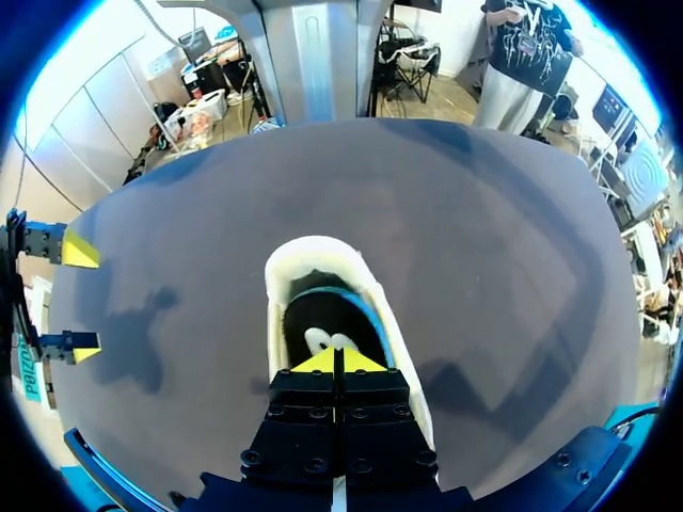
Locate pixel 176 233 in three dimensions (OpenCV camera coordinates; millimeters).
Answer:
(-219, -38, 243)

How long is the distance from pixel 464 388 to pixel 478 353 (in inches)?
1.49

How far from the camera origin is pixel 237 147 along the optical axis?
0.972 feet

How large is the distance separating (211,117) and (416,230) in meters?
2.145

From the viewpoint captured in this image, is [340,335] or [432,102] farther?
[432,102]

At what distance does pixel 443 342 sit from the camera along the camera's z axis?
0.615 feet

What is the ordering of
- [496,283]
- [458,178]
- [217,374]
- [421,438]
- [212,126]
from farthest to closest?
[212,126] → [458,178] → [496,283] → [217,374] → [421,438]

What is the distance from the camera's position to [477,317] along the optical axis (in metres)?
0.194

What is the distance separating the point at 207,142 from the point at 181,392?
6.411ft

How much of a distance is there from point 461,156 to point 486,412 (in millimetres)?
335

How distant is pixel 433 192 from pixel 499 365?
21.3 centimetres

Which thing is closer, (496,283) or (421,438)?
(421,438)

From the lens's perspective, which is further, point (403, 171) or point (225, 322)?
point (403, 171)

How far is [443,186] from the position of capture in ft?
0.833

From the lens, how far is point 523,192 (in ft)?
0.830

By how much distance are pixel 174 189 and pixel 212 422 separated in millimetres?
331

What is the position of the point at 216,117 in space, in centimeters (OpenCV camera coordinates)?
(-113.2, -131.1, 152.7)

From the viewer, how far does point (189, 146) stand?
1455mm

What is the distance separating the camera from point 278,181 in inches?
10.34

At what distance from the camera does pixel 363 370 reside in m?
0.086

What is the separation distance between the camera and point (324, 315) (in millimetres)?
108

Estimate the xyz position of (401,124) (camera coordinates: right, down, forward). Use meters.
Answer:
(0.098, -0.218, 0.302)

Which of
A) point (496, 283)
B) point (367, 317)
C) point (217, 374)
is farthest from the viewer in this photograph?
point (496, 283)
